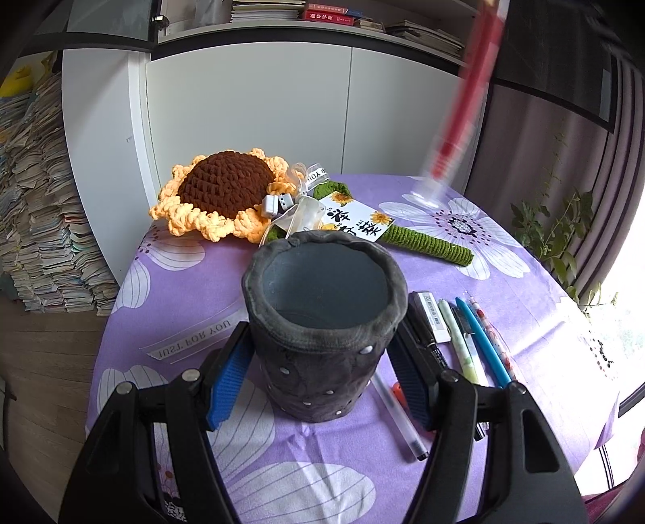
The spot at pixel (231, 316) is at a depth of 20 centimeters.
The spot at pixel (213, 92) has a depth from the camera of 45 centimeters.
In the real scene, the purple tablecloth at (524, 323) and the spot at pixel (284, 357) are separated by 27 centimeters, point to point.
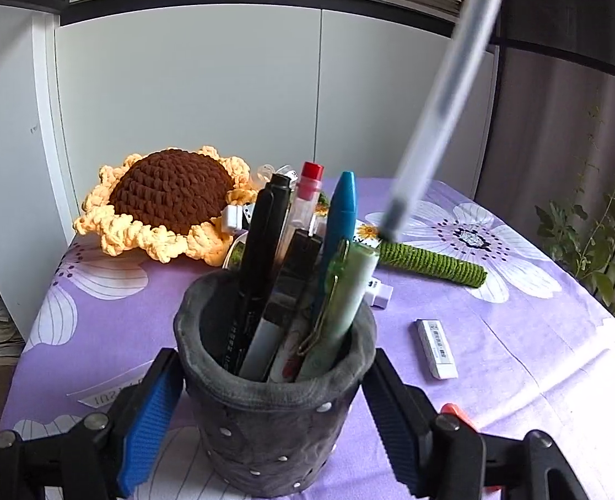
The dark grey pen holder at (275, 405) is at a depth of 9 centimeters.
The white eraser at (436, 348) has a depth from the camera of 22 centimeters.
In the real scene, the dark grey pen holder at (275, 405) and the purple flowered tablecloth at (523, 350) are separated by 25 centimeters, point to point.
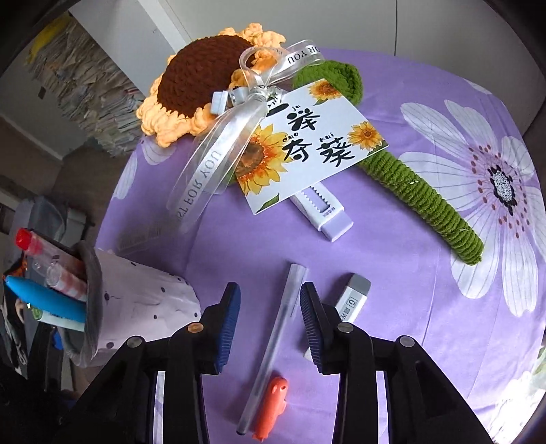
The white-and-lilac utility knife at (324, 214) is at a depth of 14 centimeters.
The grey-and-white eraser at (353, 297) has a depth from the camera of 12 centimeters.
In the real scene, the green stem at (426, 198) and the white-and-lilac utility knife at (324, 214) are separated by 8 centimeters, point to point.
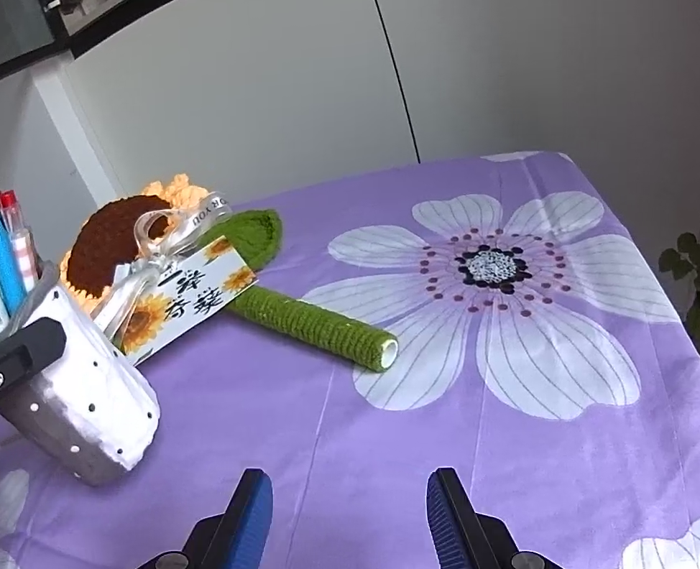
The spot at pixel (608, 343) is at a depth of 21 centimeters.
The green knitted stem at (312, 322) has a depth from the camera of 26 centimeters.
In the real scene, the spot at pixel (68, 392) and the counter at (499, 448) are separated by 20 centimeters, point to point.
